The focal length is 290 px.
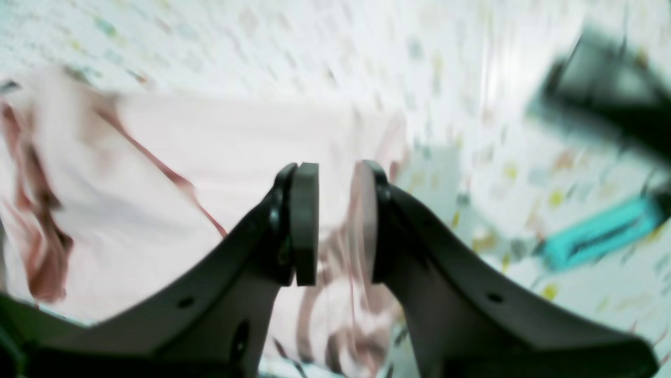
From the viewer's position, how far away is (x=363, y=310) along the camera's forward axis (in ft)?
0.766

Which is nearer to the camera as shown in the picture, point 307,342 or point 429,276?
point 429,276

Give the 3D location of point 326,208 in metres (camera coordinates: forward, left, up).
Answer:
(0.232, 0.008, -0.015)

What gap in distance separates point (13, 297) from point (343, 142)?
1.059 feet

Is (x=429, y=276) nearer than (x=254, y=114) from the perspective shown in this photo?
Yes

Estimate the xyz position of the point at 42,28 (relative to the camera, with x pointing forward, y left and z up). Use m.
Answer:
(0.296, 0.310, 0.169)

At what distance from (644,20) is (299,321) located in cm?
40.5

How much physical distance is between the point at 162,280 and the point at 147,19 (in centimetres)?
25.7

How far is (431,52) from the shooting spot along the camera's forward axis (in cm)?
26.1

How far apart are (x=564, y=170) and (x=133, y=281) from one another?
1.238ft

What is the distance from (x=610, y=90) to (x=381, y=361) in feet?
0.985

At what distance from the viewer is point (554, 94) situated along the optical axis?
0.248 meters

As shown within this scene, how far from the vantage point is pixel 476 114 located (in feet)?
0.825

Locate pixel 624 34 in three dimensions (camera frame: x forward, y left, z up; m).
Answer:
(0.252, -0.258, 0.138)

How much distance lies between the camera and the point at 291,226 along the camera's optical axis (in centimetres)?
9.0

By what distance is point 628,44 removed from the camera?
25.0 cm

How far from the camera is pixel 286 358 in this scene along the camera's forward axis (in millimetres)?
235

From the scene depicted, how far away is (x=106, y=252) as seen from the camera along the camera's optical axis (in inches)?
9.90

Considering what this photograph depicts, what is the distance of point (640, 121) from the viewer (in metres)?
0.240

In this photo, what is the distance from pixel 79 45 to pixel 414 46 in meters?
0.337
